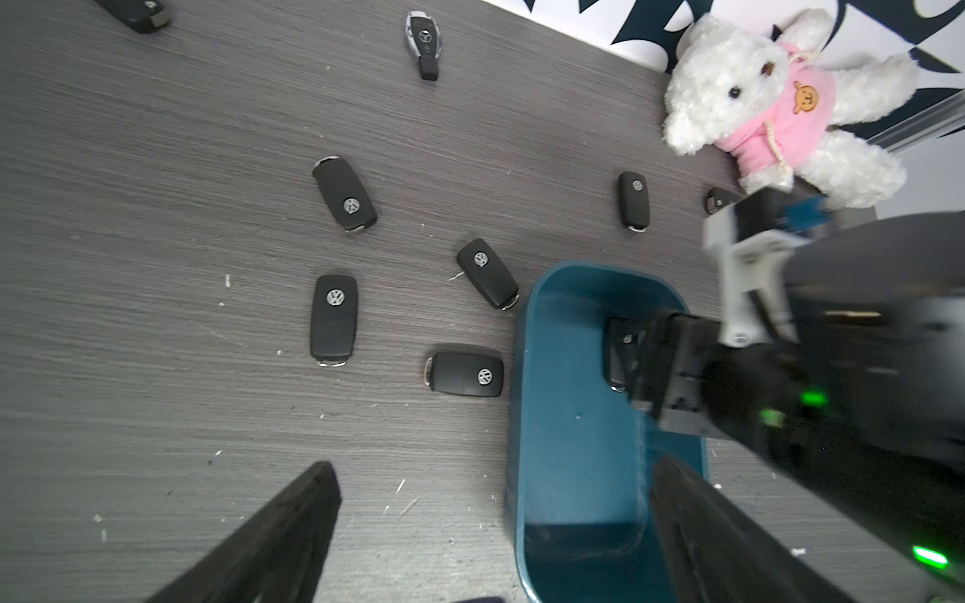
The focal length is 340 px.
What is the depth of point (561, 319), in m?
0.342
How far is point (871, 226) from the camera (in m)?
0.099
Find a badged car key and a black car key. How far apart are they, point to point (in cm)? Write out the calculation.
Badged car key: at (336, 290), depth ≈ 27.8 cm
Black car key: at (343, 193), depth ≈ 30.1 cm
Gap across the image ≈ 8.1 cm
Depth gap = 30.1 - 27.8 = 2.3 cm
Straight-line distance = √(gap across the image² + depth gap²) = √(8.1² + 2.3²) = 8.4 cm
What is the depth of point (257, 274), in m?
0.279
